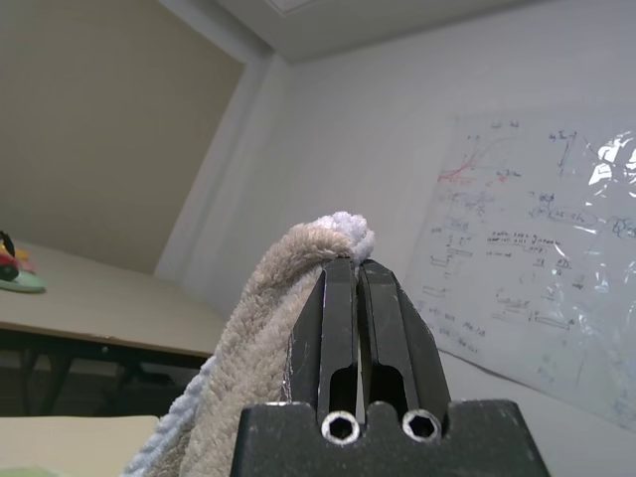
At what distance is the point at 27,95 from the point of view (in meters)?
1.757

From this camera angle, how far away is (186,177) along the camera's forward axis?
2298mm

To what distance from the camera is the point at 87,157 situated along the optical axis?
6.408ft

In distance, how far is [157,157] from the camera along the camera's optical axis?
7.127 ft

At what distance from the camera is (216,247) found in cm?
232.8

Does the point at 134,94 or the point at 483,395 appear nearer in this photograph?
the point at 483,395

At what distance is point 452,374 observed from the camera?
1.192 metres

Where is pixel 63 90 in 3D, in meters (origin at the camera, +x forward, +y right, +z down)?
(1.839, -1.200, -0.705)

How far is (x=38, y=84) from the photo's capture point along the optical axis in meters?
1.776

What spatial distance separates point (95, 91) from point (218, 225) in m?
0.932

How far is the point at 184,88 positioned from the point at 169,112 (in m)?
0.165

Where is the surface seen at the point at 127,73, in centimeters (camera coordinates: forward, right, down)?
(199.8, -96.5, -85.6)

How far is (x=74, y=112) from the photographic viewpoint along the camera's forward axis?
188.0 cm

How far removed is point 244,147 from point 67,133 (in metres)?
0.939

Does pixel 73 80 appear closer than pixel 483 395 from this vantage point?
No

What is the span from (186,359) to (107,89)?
1460 millimetres

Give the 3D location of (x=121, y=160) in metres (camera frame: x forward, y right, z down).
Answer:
(2.057, -1.022, -0.414)

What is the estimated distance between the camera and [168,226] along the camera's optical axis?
2282mm

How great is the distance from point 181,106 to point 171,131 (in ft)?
0.507

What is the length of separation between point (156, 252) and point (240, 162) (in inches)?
28.97

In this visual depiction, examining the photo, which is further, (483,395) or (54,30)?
(54,30)
